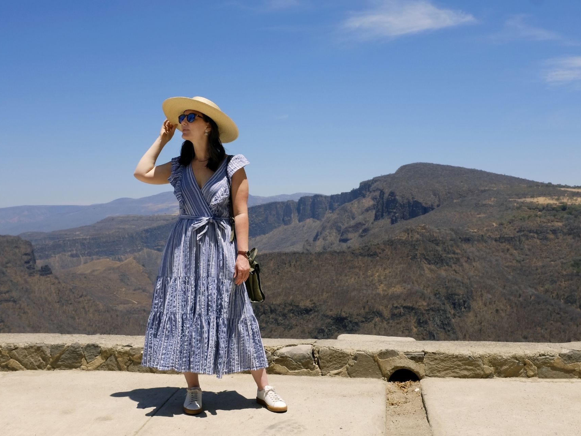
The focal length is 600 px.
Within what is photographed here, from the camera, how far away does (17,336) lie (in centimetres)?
468

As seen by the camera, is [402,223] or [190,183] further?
[402,223]

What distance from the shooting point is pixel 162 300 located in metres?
3.48

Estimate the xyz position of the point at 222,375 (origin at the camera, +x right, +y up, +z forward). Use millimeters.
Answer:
(-399, -921, 3520)

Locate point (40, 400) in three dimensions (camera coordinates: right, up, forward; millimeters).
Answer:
(-1548, -1127, 3719)

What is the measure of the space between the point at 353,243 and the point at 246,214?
6117 centimetres

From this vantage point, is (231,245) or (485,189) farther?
(485,189)

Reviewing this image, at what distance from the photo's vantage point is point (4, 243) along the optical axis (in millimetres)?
53771

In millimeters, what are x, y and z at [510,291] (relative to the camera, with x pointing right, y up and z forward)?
(13006, -4336, 35442)

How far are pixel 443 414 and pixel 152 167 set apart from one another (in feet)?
7.28

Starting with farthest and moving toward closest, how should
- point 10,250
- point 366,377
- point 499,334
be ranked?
point 10,250 → point 499,334 → point 366,377

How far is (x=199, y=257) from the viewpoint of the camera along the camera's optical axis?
11.3 ft

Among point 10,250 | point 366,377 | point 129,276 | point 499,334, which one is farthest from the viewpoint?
point 129,276

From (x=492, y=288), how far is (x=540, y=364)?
111 ft

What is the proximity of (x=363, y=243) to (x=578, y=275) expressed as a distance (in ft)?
50.3

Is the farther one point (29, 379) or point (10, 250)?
point (10, 250)

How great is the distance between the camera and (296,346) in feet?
13.9

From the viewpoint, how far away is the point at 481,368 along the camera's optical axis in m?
4.01

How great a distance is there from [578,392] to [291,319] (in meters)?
28.9

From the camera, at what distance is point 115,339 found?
4588mm

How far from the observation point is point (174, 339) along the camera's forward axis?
3.41 metres

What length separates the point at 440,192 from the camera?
204ft

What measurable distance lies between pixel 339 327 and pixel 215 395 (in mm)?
27363
